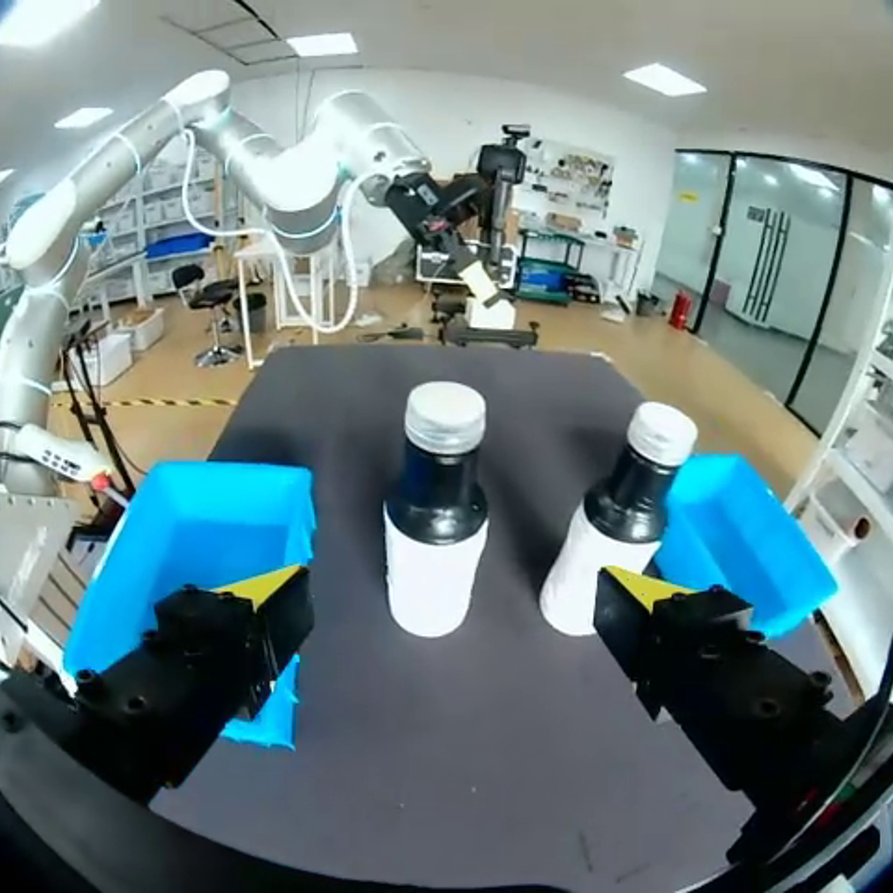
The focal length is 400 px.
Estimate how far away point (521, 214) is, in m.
3.872
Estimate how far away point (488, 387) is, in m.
0.631
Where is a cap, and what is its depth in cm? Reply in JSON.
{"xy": [445, 410], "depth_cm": 18.8}
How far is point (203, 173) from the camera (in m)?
2.613
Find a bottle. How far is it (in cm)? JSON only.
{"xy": [618, 521], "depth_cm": 22.9}
